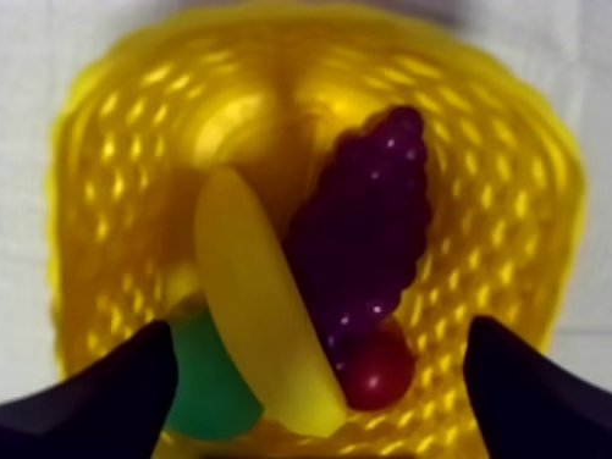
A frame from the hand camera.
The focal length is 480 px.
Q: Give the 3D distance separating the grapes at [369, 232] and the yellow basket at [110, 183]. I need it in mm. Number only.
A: 108
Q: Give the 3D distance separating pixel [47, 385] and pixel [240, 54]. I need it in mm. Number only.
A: 232
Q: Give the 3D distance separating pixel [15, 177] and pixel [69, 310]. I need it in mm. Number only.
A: 131
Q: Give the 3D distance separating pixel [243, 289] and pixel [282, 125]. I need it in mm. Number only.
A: 85
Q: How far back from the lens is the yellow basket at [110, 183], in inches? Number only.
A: 6.2
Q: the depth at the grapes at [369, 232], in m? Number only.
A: 0.203
